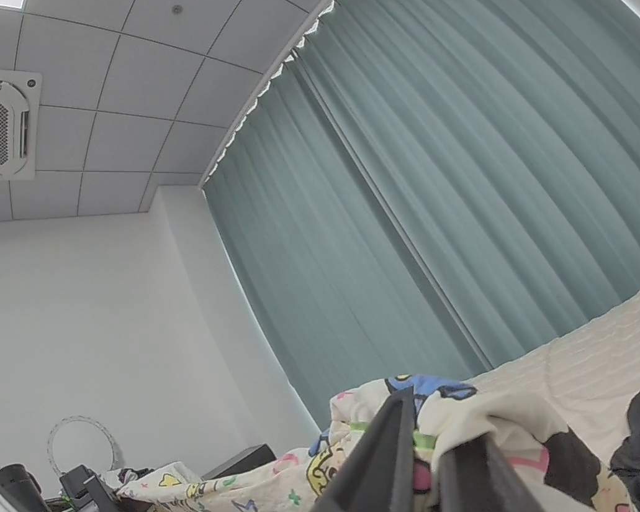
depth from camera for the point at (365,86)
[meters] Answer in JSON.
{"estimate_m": 1.83}
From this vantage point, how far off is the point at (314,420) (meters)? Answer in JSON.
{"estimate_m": 2.63}
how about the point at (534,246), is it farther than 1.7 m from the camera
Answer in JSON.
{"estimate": false}
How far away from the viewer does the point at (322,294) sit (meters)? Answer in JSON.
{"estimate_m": 2.31}
